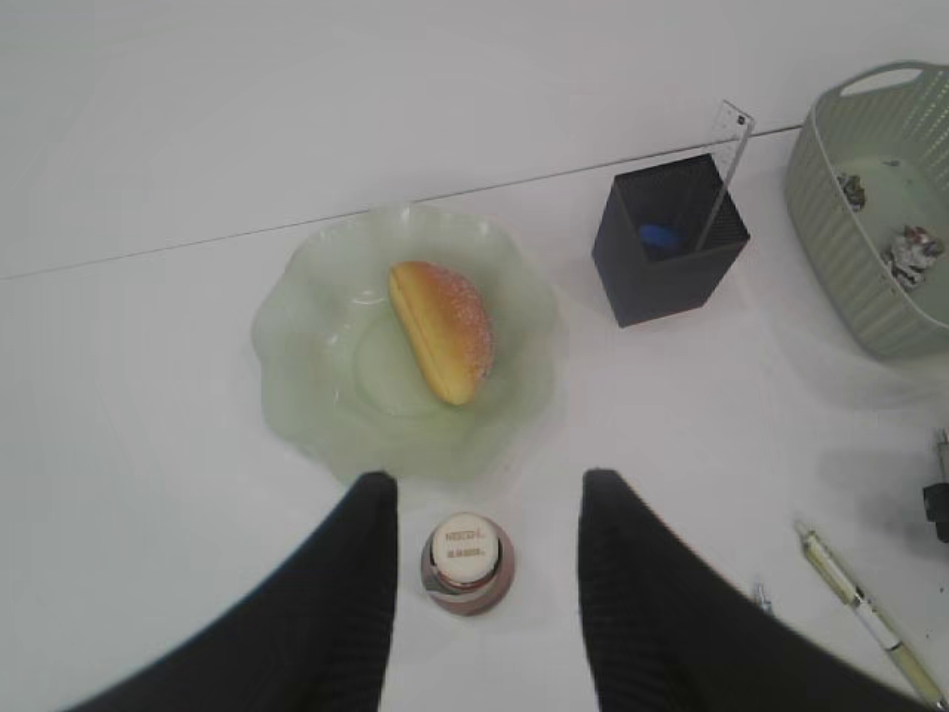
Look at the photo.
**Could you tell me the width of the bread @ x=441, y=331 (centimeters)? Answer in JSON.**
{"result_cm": 5.7}

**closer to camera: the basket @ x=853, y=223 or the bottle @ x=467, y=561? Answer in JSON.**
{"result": "bottle"}

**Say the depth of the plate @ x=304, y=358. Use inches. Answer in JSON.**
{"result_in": 20.9}

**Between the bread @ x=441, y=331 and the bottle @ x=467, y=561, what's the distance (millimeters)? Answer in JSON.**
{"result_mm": 191}

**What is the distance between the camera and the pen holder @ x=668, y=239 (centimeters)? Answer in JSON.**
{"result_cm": 55.4}

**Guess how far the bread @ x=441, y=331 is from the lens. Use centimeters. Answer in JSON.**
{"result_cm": 50.5}

